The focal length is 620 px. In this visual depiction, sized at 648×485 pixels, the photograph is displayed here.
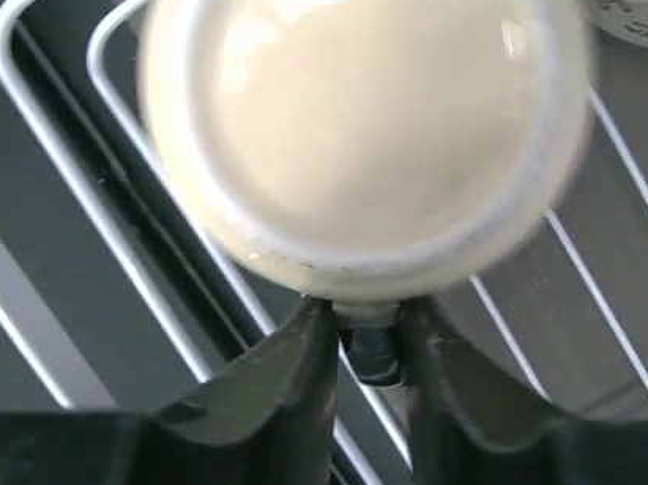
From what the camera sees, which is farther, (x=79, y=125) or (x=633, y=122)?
(x=79, y=125)

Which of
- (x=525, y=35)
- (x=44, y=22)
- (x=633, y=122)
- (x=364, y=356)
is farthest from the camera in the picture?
(x=44, y=22)

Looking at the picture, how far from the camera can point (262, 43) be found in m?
0.108

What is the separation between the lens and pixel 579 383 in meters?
0.220

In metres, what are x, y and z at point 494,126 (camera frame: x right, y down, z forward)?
(0.030, -0.020, 0.105)

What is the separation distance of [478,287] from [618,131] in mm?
72

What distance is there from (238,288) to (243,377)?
5.47 inches

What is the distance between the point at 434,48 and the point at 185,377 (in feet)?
0.563

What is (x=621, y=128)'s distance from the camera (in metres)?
0.197

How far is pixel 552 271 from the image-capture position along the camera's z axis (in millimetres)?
212

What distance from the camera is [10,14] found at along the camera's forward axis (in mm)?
143

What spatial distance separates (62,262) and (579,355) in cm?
19.0

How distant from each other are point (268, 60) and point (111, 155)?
0.437ft

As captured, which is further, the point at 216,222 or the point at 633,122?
the point at 633,122

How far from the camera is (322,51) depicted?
107mm

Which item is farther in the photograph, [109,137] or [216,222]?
[109,137]

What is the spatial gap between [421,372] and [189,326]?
15.4 cm

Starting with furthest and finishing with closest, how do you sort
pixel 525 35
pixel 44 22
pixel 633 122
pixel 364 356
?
1. pixel 44 22
2. pixel 633 122
3. pixel 364 356
4. pixel 525 35

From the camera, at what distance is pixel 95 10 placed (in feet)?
0.704

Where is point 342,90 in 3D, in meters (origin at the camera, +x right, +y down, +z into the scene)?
(0.003, -0.027, 0.108)

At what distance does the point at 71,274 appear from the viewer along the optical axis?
0.765 ft

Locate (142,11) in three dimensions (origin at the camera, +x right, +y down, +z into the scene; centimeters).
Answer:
(-6.1, -7.8, 21.2)

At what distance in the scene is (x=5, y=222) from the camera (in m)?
0.232
